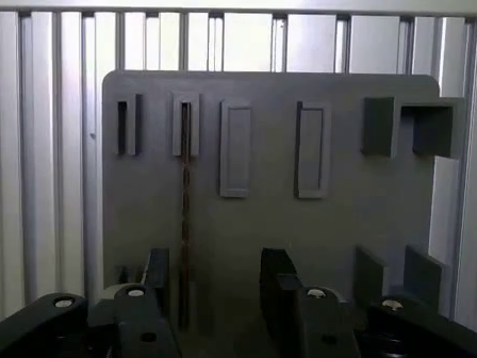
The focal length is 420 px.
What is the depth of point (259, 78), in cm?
25.3
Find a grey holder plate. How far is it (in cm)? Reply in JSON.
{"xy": [313, 163], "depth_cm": 25.2}
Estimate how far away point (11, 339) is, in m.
0.088
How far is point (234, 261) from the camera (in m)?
0.266
